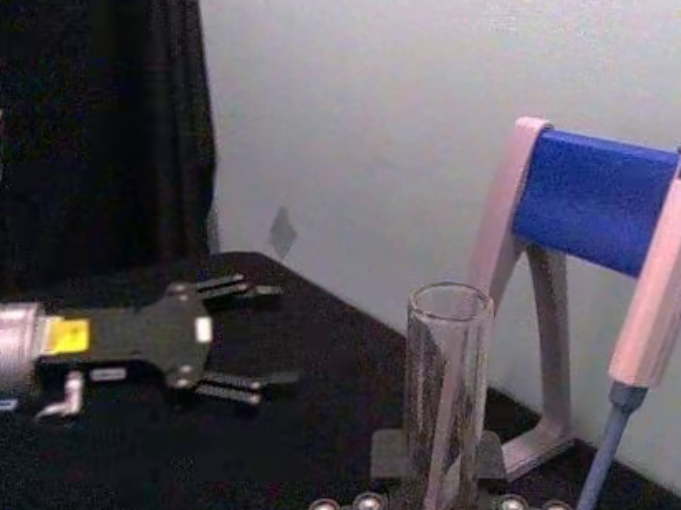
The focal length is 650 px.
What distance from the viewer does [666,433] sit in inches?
18.53

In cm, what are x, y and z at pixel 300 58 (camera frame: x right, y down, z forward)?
(-4.7, -23.6, 78.7)

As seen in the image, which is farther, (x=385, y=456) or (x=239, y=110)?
(x=239, y=110)

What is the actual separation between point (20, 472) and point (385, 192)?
416mm

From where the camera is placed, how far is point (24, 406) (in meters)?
0.403

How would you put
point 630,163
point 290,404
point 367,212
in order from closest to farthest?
point 630,163
point 290,404
point 367,212

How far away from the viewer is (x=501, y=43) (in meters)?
0.533

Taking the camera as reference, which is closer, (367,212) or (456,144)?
(456,144)

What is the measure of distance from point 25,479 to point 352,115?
1.510 feet

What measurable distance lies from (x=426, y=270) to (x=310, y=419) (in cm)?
20.0

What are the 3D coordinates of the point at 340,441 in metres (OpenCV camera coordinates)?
(0.001, 0.153, 0.540)

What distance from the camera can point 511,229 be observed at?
399 mm

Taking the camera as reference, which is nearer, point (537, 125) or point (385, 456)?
point (385, 456)

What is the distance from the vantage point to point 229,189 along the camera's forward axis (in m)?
1.019

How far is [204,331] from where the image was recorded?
42.3 centimetres

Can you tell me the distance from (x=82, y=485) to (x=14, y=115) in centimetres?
61.7

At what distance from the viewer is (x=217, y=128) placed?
39.63 inches

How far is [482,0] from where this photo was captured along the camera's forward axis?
1.771 feet

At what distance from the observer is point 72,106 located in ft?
3.163

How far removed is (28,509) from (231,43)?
2.138ft

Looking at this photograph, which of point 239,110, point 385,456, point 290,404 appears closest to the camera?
point 385,456

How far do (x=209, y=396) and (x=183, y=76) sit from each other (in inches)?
27.66

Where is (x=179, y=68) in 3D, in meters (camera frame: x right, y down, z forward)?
(-0.235, -0.275, 0.981)
